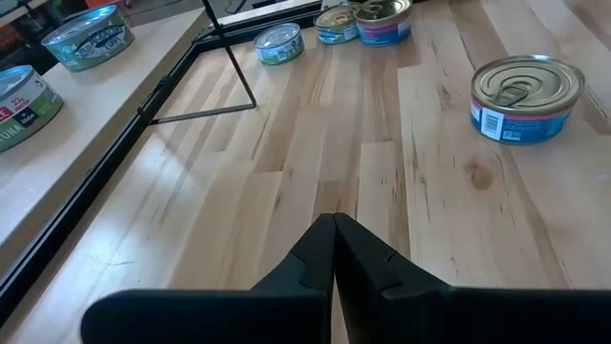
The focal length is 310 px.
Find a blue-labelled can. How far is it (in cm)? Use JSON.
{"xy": [389, 20], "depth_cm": 44.3}
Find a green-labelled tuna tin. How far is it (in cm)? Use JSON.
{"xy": [31, 101], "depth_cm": 24.9}
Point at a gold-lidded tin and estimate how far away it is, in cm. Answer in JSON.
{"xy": [336, 22], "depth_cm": 50.4}
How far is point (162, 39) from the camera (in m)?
0.324
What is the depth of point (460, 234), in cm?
24.5
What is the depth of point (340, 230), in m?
0.089
